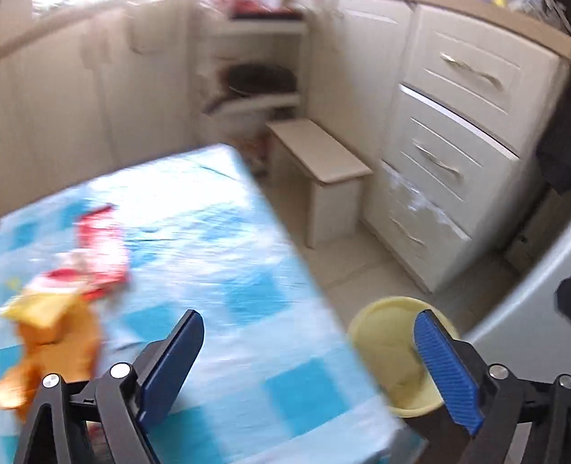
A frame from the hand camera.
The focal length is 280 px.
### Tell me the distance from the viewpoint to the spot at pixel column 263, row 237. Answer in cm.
32.5 centimeters

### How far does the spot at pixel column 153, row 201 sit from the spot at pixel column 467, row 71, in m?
0.598 meters

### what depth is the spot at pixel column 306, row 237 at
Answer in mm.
902 millimeters

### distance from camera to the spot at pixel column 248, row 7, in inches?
26.8 inches

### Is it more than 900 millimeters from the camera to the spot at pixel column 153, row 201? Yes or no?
No

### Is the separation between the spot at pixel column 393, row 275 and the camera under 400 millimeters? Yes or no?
No

